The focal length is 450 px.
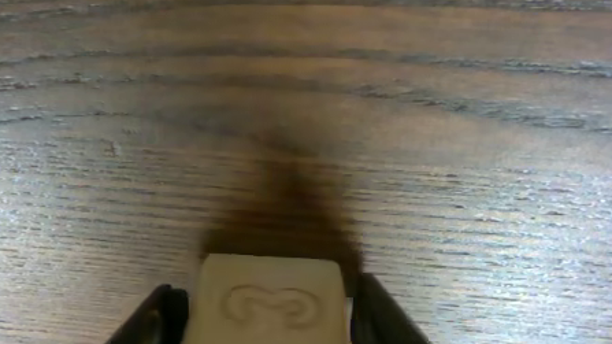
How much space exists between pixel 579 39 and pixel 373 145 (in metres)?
0.037

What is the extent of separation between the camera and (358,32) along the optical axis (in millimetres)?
76

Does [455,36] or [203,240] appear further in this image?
[203,240]

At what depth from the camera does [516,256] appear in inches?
3.87

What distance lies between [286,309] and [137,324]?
0.027 metres

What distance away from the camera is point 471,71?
79 mm

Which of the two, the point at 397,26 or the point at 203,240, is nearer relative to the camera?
the point at 397,26

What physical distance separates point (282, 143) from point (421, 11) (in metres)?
0.033

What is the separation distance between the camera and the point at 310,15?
0.075 metres

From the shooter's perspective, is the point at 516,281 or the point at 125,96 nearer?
the point at 125,96

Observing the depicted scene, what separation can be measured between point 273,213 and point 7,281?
7.1cm

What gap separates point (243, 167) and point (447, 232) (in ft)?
0.144

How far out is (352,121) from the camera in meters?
0.084

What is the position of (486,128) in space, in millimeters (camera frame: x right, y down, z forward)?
(32, -8, 84)

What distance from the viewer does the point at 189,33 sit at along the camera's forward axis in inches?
2.99

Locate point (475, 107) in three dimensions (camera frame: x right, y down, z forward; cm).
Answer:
(3.0, -1.2, 8.3)

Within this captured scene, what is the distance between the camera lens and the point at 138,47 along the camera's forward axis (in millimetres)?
77

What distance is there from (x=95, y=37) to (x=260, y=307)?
5.8cm

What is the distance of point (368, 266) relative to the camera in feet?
0.328

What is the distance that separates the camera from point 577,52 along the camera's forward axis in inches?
3.07

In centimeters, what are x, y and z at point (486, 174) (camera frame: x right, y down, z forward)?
(3.4, 0.0, 8.9)
